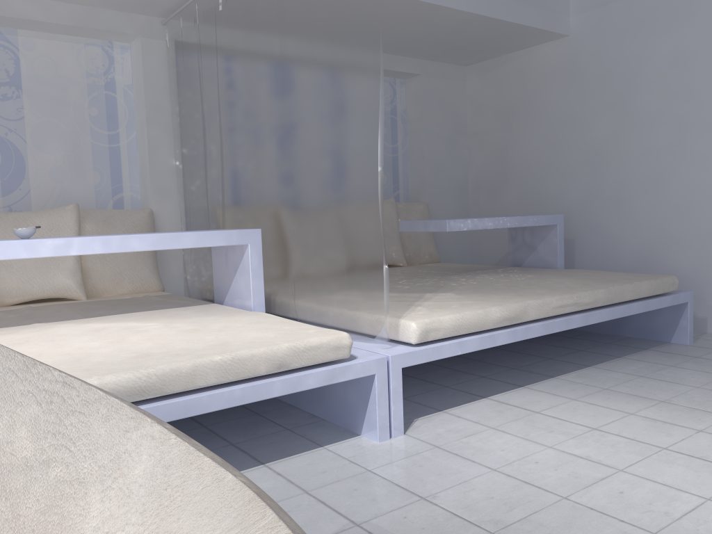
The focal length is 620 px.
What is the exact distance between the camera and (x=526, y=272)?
12.6 ft

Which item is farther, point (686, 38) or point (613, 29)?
point (613, 29)

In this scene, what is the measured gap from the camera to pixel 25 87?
3422mm

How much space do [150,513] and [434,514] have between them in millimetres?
1043

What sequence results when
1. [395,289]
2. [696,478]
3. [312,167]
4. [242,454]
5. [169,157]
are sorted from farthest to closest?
[169,157]
[395,289]
[312,167]
[242,454]
[696,478]

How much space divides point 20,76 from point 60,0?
18.7 inches

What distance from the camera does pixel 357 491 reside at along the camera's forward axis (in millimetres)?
1779

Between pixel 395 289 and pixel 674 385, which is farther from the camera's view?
pixel 395 289

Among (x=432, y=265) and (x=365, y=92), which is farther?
(x=432, y=265)

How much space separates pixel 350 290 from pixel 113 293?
169 centimetres

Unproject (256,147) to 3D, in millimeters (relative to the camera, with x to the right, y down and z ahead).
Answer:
(-458, -552, 2852)

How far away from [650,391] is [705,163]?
1.78 m

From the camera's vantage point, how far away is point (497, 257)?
5048 millimetres

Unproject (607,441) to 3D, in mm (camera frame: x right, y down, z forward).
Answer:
(850, 589, 2086)

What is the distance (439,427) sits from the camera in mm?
2283

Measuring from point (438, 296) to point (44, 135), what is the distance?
7.90ft

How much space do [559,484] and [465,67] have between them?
13.4 feet

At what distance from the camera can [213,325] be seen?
228 centimetres

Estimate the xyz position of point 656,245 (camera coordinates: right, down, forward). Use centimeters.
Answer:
(194, -14, 397)

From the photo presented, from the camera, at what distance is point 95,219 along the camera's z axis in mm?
3393

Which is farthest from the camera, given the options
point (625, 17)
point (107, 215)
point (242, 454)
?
point (625, 17)

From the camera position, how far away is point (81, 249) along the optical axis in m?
2.30

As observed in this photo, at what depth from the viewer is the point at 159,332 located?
214 cm
